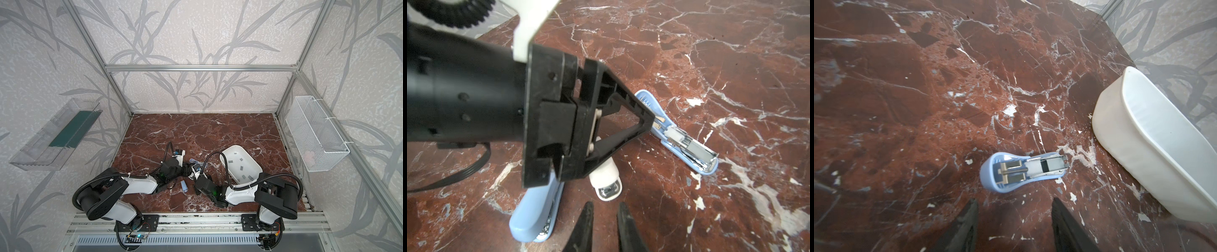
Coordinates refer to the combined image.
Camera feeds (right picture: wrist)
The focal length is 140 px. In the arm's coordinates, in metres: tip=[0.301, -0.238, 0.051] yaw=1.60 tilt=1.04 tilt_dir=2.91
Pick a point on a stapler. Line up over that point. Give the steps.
Stapler: pixel (1023, 172)
Where the gripper would land: (994, 208)
Offset right in the image ≈ 0.019 m
Offset up in the image ≈ 0.027 m
Image right, in the arm's axes = (cos(yaw), sin(yaw)) = (cos(1.60), sin(1.60)) = (-0.029, 1.000)
Image up, in the arm's axes = (-sin(yaw), cos(yaw)) = (-1.000, -0.029)
Move = offset right * image right + offset up * image up = 0.019 * (-0.029, 1.000) + 0.027 * (-1.000, -0.029) = (-0.028, 0.018) m
Target = tip + move = (0.301, -0.238) + (-0.028, 0.018) = (0.273, -0.220) m
Length of the move = sqrt((-0.028)^2 + 0.018^2) = 0.033 m
Lined up already (within 0.02 m)? 0.033 >= 0.02, so no
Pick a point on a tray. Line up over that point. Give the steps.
Tray: pixel (1130, 139)
Where the gripper would land: (994, 208)
Offset right in the image ≈ 0.166 m
Offset up in the image ≈ 0.074 m
Image right, in the arm's axes = (cos(yaw), sin(yaw)) = (cos(1.60), sin(1.60)) = (-0.029, 1.000)
Image up, in the arm's axes = (-sin(yaw), cos(yaw)) = (-1.000, -0.029)
Move = offset right * image right + offset up * image up = 0.166 * (-0.029, 1.000) + 0.074 * (-1.000, -0.029) = (-0.079, 0.164) m
Target = tip + move = (0.301, -0.238) + (-0.079, 0.164) = (0.222, -0.074) m
Length of the move = sqrt((-0.079)^2 + 0.164^2) = 0.182 m
Lined up already (within 0.02 m)? 0.182 >= 0.02, so no
